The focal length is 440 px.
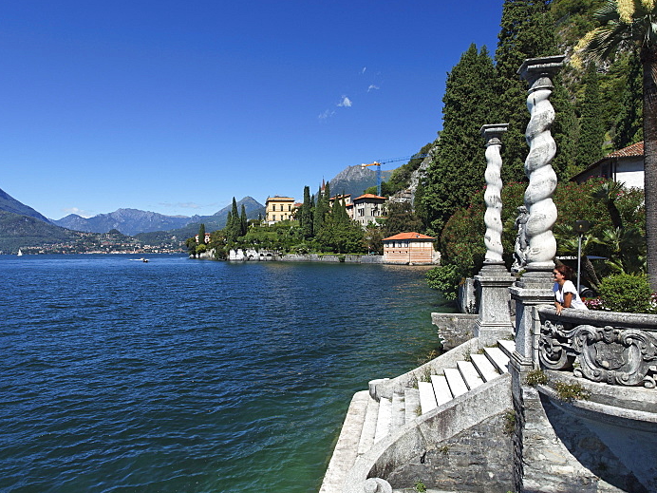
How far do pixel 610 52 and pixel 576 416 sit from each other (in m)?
9.21

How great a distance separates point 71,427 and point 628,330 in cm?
1228

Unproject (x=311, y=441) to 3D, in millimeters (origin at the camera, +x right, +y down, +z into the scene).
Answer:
(-446, 4723, 10460)

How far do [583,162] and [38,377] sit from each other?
1880 inches

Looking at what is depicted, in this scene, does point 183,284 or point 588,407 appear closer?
point 588,407

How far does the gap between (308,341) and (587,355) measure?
55.8ft

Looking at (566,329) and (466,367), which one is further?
(466,367)

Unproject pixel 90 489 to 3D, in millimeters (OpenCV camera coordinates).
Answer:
(-4788, 4890, 8160)

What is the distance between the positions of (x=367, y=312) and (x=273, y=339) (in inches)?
406

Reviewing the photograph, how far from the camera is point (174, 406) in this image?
1264 centimetres

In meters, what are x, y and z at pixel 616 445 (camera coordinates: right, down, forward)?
(3.59, 2.53, 5.89)

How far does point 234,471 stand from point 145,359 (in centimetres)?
1090

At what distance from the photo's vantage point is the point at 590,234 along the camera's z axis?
632 inches

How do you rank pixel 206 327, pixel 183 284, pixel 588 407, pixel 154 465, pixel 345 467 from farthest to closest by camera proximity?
1. pixel 183 284
2. pixel 206 327
3. pixel 154 465
4. pixel 345 467
5. pixel 588 407

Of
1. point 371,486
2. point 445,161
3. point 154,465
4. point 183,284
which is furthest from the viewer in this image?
point 183,284

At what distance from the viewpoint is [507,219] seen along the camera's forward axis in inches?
793

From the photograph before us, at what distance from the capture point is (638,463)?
5.89 m

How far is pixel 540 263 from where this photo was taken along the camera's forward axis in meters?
7.34

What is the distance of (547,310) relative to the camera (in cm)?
585

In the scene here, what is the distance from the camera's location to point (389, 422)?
28.8 feet

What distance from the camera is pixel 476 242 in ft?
68.3

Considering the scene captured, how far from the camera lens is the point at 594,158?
4431 cm

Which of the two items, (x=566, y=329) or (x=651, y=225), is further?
(x=651, y=225)
